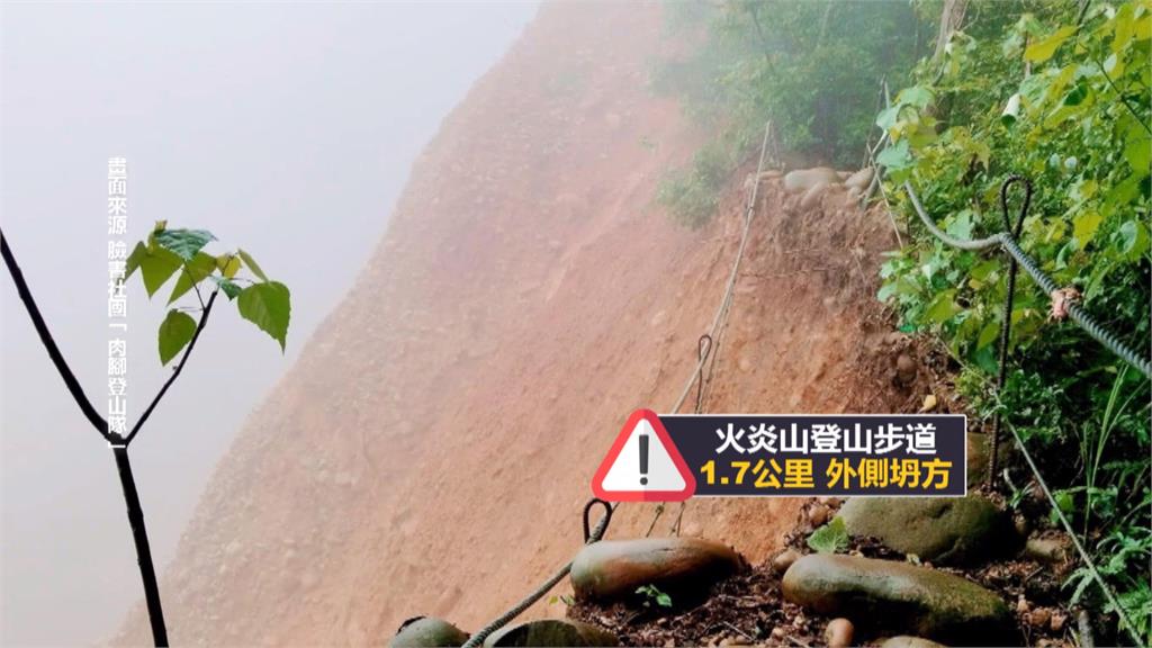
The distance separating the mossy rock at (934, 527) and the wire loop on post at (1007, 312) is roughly 0.62 m.
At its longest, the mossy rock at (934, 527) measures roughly 0.49 m.
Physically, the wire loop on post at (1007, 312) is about 0.83 m in length.
